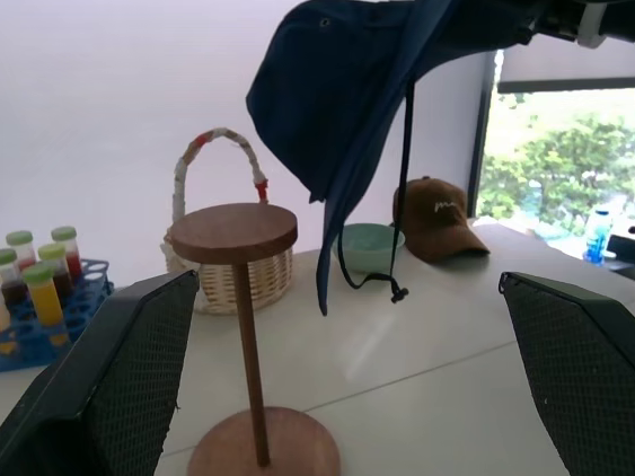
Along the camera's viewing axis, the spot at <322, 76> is 0.286m out.
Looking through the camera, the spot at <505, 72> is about 1.048m away.
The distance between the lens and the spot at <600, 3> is 0.248m.
